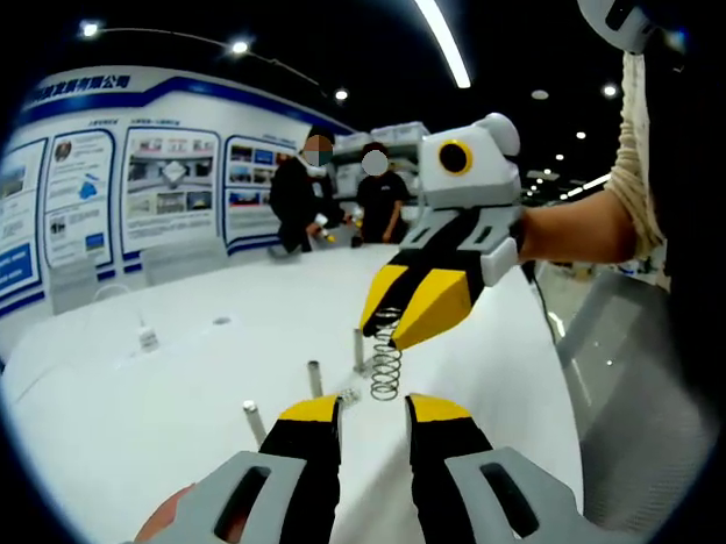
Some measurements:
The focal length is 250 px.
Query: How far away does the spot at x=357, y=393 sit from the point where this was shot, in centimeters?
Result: 25.6cm
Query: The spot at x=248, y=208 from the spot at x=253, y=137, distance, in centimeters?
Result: 76.5cm
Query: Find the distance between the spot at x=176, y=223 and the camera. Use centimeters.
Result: 160.0cm
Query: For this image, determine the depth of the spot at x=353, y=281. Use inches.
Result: 29.9in
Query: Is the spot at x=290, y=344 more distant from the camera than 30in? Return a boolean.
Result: false
